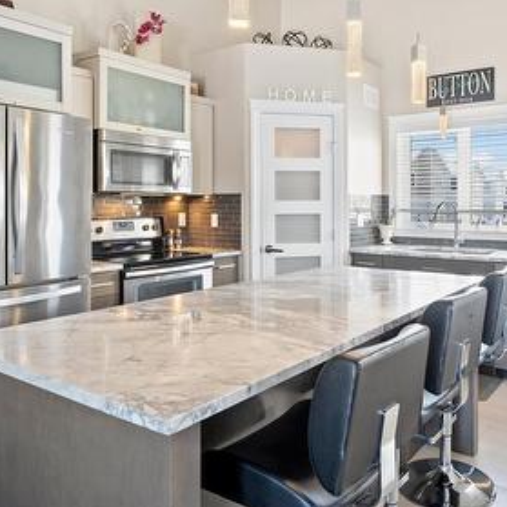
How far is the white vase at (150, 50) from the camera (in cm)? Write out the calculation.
Edge pixels: (153, 35), (153, 62)
True size ≈ 21.1 cm
Size in pixels = 62 - 35 = 27 px
Focal length ≈ 530 px
Distance from the camera = focal length × true size / size in pixels = 530 × 21.1 / 27 = 414.2 cm
